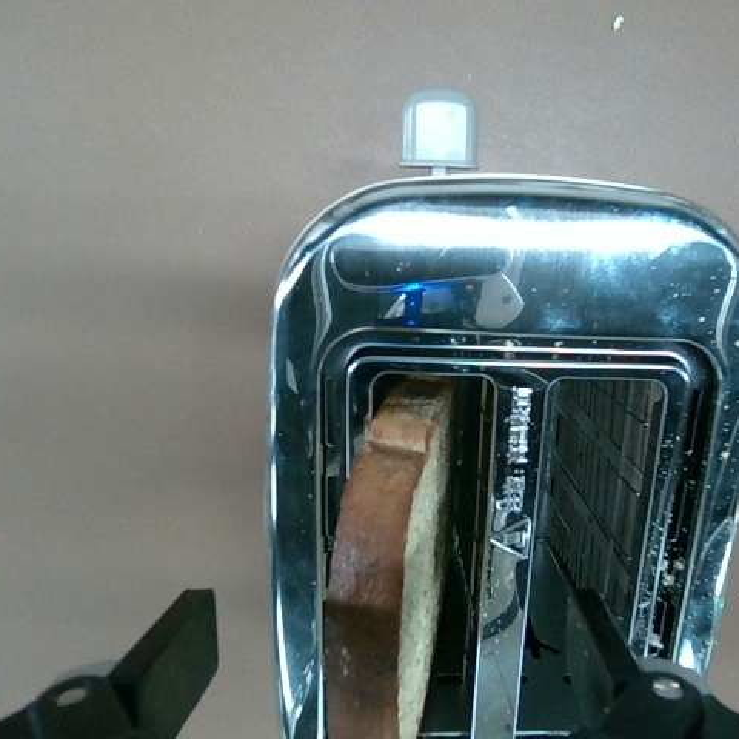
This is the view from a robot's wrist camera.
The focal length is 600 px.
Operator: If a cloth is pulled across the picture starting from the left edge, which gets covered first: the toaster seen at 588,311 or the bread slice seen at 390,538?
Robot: the bread slice
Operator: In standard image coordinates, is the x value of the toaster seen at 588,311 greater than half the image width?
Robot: yes
